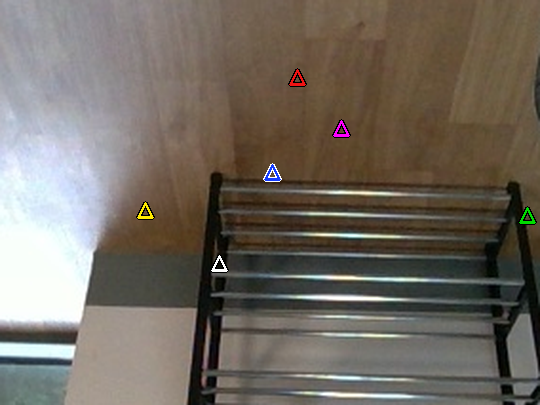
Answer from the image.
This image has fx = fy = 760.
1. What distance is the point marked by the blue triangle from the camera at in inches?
45.0
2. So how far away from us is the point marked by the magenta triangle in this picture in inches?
41.9
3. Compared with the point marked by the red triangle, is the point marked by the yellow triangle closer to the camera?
No.
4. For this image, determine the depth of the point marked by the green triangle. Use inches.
47.7
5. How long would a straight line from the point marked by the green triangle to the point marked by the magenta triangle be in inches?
14.6
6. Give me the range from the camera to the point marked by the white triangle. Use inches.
49.8
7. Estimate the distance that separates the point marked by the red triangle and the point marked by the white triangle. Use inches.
15.6
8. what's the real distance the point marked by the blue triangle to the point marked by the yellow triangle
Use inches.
8.9
